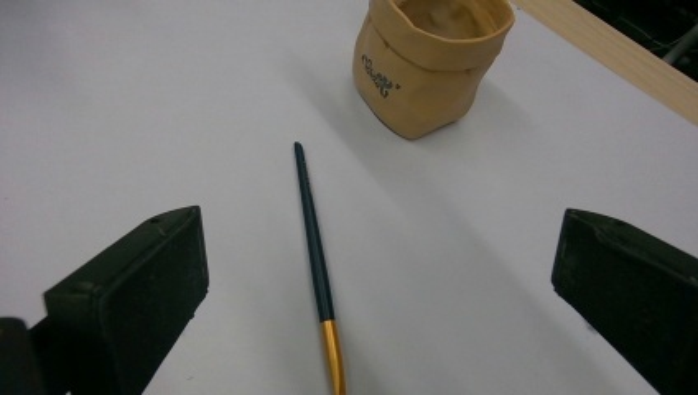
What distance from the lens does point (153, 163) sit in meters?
0.212

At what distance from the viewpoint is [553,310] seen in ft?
0.607

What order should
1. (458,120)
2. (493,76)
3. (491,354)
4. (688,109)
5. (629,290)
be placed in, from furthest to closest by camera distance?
(688,109) → (493,76) → (458,120) → (491,354) → (629,290)

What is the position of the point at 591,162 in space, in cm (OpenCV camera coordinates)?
(16.2, -2.3, 23.7)

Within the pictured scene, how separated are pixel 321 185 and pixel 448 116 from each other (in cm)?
8.9

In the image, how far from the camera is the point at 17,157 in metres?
0.207

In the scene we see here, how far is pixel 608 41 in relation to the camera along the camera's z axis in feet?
1.126

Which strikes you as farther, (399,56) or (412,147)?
(412,147)

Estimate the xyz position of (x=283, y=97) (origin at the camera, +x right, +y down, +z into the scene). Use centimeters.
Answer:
(-4.4, -6.8, 24.7)

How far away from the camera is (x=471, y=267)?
7.63 inches

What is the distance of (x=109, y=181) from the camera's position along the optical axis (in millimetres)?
204

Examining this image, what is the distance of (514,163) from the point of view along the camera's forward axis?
0.232 m

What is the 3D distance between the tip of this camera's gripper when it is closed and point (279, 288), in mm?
90

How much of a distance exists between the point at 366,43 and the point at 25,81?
227 millimetres

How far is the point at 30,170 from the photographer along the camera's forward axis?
0.667 feet

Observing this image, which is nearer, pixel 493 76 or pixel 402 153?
pixel 402 153

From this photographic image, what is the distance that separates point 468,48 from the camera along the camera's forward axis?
0.566 feet

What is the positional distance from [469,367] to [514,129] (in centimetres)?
16.1

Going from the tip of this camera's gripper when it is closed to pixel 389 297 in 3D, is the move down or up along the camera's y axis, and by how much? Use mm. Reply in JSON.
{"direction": "down", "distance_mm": 45}

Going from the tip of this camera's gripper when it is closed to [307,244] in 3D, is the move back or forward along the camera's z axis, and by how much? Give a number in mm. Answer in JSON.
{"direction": "forward", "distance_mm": 81}

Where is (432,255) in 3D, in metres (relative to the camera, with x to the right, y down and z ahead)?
(0.046, 0.032, 0.195)

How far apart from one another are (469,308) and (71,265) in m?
0.202

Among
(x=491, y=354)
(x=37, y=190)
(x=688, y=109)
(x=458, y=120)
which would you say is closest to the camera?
(x=491, y=354)

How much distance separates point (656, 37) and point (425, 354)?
1880 mm

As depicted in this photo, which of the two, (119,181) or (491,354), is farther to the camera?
(119,181)

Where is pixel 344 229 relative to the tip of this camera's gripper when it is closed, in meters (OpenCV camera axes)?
(-0.011, 0.012, 0.087)

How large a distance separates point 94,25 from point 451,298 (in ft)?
1.046
